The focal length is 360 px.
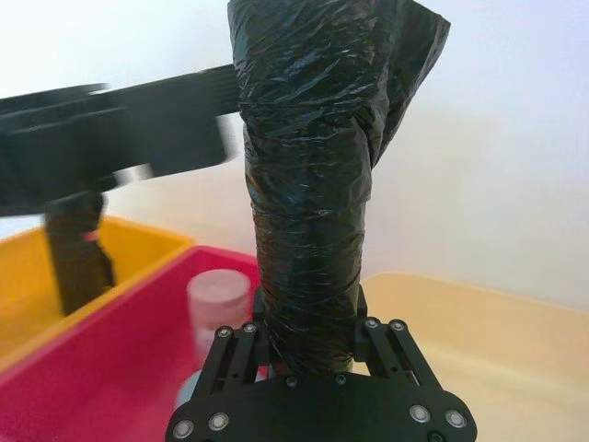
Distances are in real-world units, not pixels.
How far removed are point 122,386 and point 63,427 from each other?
4.7 cm

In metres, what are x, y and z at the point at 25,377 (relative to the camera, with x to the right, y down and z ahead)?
(-0.171, 0.099, 0.226)

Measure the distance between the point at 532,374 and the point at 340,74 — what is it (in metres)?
0.37

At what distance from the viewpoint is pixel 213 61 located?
0.40 meters

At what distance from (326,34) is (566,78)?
0.30 metres

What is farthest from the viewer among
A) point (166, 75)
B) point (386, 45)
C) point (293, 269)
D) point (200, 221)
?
point (200, 221)

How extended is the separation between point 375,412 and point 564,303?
0.35 metres

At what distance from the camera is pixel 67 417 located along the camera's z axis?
262mm

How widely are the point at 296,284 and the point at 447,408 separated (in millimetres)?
60

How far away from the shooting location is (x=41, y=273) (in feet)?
1.33

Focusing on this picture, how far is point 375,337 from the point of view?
0.14 metres

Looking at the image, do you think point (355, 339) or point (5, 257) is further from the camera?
point (5, 257)

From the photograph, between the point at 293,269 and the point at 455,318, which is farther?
the point at 455,318

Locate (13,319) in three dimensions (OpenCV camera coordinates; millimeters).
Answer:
(-286, 100, 363)

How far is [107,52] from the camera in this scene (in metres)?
0.45

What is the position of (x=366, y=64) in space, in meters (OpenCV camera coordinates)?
(0.019, -0.042, 0.096)

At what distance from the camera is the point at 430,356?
0.35 metres

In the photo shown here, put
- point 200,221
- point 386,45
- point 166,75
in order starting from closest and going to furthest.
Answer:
point 386,45 < point 166,75 < point 200,221

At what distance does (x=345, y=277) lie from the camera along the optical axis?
133 millimetres

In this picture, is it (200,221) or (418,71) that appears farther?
(200,221)

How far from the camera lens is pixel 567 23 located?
281 millimetres

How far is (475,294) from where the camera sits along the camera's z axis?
1.098 ft

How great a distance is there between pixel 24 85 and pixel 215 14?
335 mm
